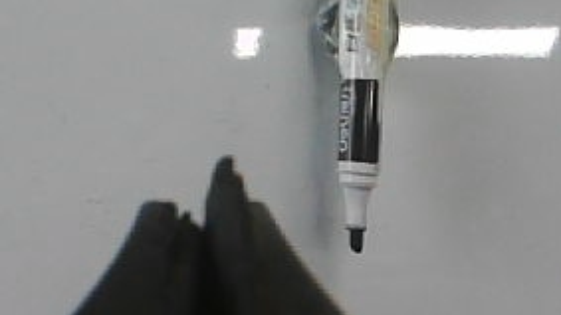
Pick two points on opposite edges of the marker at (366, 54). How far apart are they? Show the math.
Physical size ≈ 1.8 cm
Edges: (337, 53), (390, 55)
Apparent size = sqrt((390 - 337)^2 + (55 - 53)^2) = 53 px
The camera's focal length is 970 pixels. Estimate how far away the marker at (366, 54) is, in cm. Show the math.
Distance = focal length * physical size / apparent size = 970 * 1.8 / 53 = 32.9 cm
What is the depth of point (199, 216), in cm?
35.4
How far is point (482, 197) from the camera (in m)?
0.36
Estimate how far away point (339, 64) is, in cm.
33.8
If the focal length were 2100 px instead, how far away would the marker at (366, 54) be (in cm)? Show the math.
Distance = focal length * physical size / apparent size = 2100 * 1.8 / 53 = 71.3 cm
